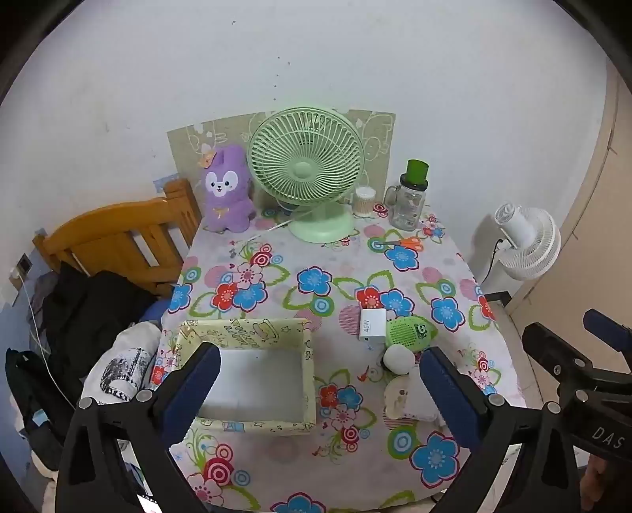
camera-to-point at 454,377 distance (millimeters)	78
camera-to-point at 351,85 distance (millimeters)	443
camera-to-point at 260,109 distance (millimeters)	473
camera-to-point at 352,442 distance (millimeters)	300
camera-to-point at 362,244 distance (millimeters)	581
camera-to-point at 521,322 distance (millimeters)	1106
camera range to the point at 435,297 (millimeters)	473
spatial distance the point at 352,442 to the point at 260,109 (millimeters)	701
